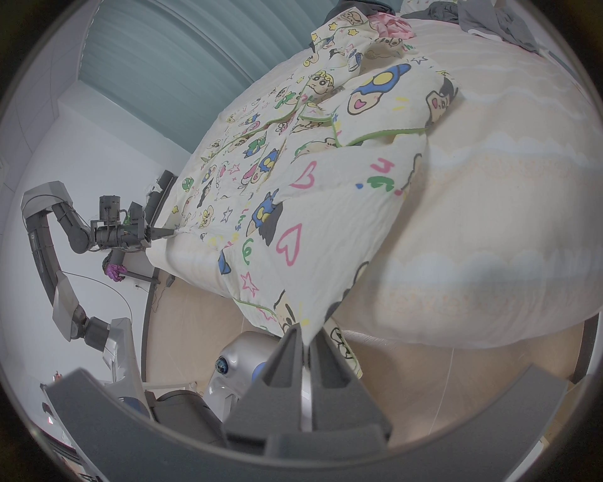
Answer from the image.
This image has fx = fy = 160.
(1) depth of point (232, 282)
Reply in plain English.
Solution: 6.1 in.
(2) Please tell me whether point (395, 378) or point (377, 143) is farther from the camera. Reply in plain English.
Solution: Farther: point (395, 378)
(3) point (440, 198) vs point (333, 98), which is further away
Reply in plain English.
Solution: Farther: point (333, 98)
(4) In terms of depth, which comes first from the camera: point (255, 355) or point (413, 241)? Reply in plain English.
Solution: Looks like point (413, 241).
